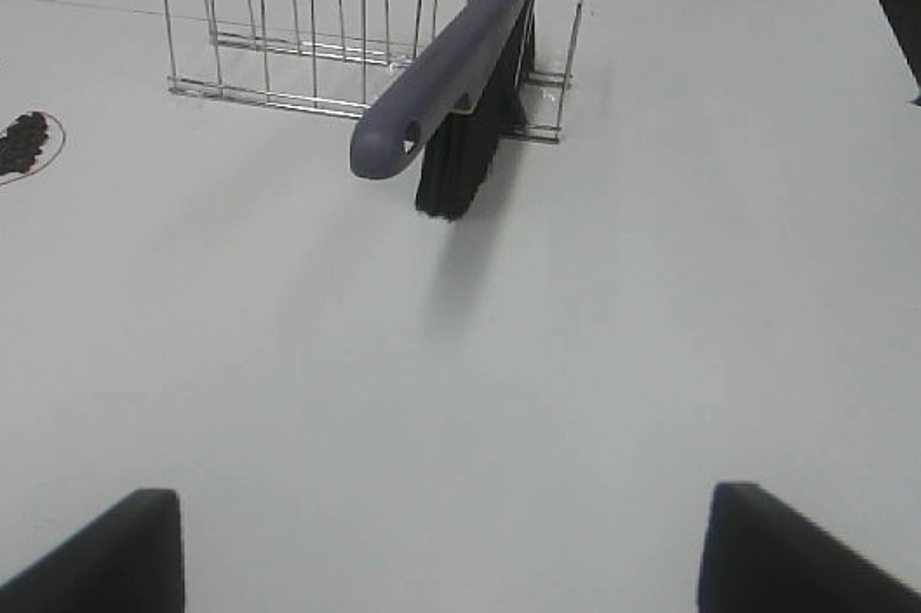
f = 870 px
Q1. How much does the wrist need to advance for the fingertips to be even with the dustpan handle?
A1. 36.5 cm

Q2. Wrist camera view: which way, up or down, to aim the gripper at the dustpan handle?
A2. up

